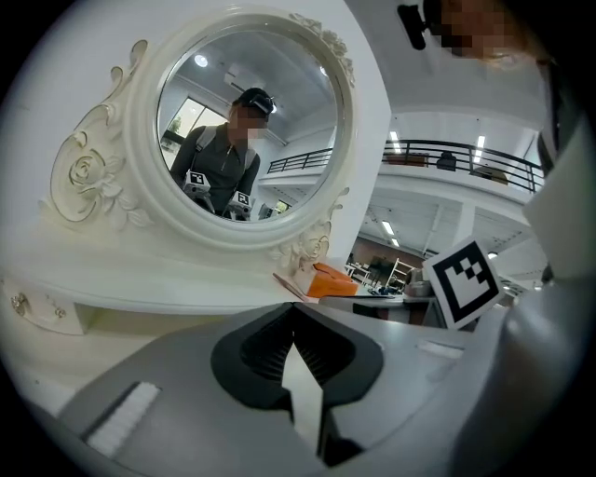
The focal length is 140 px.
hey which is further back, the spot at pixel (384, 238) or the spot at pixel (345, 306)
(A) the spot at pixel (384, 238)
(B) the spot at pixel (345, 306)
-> A
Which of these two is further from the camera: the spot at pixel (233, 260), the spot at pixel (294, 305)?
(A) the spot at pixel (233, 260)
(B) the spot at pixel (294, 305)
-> A
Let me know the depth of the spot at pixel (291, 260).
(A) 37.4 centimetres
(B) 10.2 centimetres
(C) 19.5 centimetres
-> A
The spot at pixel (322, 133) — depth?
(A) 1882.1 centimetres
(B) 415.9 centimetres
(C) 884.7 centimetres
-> B
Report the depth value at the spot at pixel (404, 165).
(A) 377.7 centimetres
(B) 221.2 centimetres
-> B
